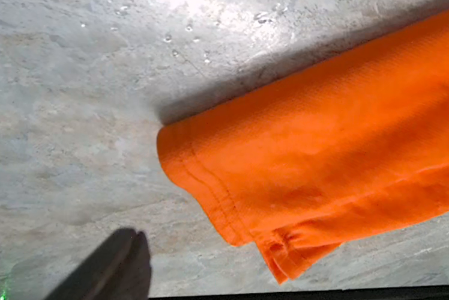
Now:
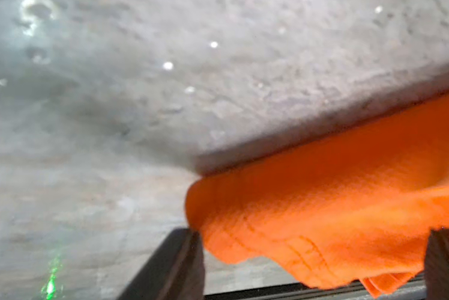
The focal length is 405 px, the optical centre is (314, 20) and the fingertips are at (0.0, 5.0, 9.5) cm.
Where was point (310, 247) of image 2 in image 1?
[225, 194]
